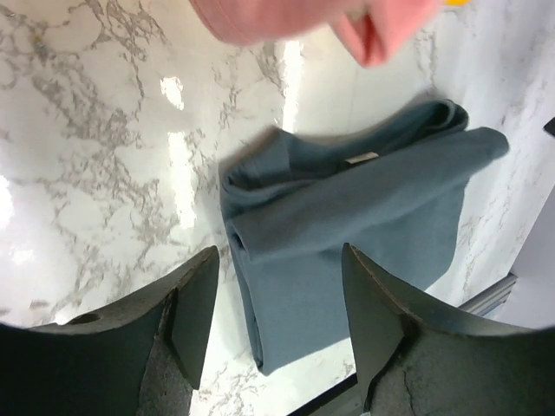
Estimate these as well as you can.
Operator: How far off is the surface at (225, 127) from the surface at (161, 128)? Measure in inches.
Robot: Taking depth into account, the surface at (161, 128) and the surface at (225, 127) are 1.5 in apart.
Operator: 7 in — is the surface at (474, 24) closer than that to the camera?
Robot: No
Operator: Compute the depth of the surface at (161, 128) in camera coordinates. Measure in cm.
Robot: The depth of the surface at (161, 128) is 18.2 cm.
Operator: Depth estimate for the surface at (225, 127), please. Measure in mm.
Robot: The surface at (225, 127) appears at a camera distance of 202 mm.
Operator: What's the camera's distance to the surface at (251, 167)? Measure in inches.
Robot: The camera is separated from the surface at (251, 167) by 8.3 in.
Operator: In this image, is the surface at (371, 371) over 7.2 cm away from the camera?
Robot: Yes
